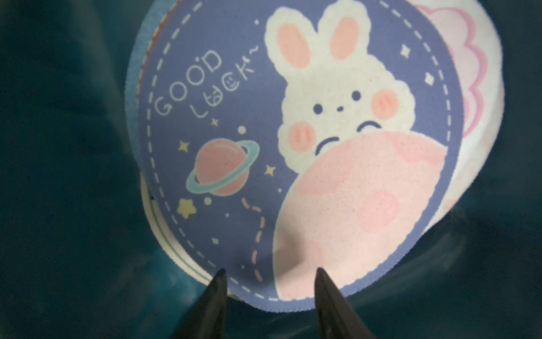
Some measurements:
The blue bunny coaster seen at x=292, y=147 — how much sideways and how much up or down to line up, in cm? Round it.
1 cm right / 5 cm up
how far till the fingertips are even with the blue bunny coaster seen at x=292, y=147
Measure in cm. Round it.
3 cm
